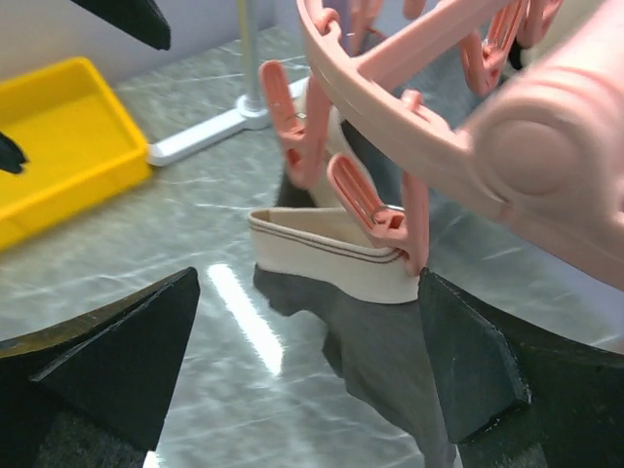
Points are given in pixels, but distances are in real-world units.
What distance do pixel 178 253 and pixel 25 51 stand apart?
1.311ft

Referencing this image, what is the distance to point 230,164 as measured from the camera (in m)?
0.585

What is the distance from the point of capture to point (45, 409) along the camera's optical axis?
68 millimetres

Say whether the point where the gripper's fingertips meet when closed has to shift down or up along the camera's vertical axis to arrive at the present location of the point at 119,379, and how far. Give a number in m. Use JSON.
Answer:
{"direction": "down", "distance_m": 0.018}

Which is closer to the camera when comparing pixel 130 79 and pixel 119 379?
pixel 119 379

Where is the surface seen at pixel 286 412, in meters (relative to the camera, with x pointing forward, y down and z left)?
(0.412, 0.195, 0.036)

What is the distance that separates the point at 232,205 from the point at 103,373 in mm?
472

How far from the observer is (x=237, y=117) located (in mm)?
608

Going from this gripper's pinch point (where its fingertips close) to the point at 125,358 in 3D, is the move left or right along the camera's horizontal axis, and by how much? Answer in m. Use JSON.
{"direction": "left", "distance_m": 0.043}

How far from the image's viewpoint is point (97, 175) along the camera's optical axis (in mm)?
494

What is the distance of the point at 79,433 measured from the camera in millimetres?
78

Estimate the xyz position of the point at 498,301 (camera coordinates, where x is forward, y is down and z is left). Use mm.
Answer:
(490, 89, -230)

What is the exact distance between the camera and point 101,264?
491mm

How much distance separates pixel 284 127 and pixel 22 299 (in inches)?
18.32

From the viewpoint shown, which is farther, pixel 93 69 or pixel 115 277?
pixel 93 69

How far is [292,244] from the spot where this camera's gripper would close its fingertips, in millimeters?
52

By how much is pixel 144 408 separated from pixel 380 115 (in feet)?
0.347

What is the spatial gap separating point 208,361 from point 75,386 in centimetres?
38.6

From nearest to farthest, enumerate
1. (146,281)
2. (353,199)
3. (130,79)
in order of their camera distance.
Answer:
(353,199) → (146,281) → (130,79)

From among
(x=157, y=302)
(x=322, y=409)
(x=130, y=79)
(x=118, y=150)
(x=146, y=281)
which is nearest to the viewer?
(x=157, y=302)

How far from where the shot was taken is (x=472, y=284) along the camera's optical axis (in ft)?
1.642

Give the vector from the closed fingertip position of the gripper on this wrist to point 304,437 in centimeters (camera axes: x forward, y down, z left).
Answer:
(25.2, 19.8, 1.0)

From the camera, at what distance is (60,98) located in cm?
61.9

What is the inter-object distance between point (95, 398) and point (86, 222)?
1.700 feet

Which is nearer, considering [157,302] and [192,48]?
[157,302]

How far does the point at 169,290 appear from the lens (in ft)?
0.400

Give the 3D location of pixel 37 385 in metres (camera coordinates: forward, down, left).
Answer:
(0.066, 0.027, 0.049)
